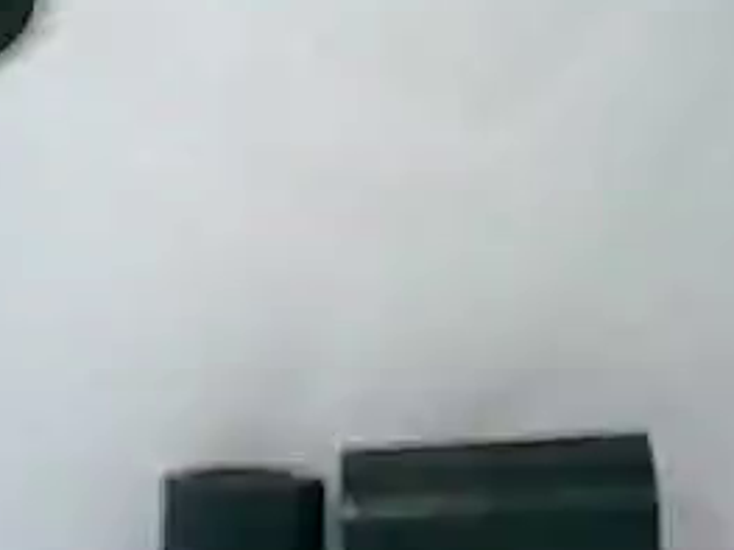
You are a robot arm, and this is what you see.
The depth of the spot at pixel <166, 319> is 12 in.
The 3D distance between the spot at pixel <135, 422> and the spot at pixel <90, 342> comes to 1 in.
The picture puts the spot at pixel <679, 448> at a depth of 12 in.
